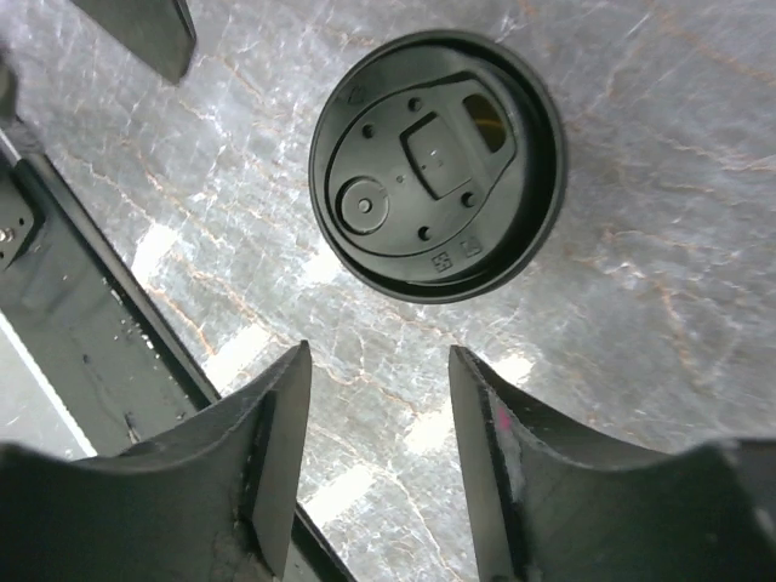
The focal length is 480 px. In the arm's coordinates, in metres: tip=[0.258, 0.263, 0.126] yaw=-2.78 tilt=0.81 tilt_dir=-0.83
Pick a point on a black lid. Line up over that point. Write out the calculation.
Black lid: at (438, 157)
Going straight down, the gripper lands at: (459, 304)
Offset right in the picture ≈ 0.016 m (as if seen from straight overhead; perspective puts the point's pixel left of the landing spot)
Offset up in the picture ≈ 0.062 m
Picture right, in the arm's axes = (cos(yaw), sin(yaw)) = (cos(-2.78), sin(-2.78)) = (-0.935, -0.354)
Picture up, in the arm's axes = (-sin(yaw), cos(yaw)) = (0.354, -0.935)
Move = offset right * picture right + offset up * picture up = 0.016 * (-0.935, -0.354) + 0.062 * (0.354, -0.935) = (0.007, -0.064) m
Target = tip + move = (0.258, 0.263) + (0.007, -0.064) = (0.265, 0.199) m
Distance to move = sqrt(0.007^2 + (-0.064)^2) = 0.064 m
Lined up already (within 0.02 m)? 0.064 >= 0.02, so no
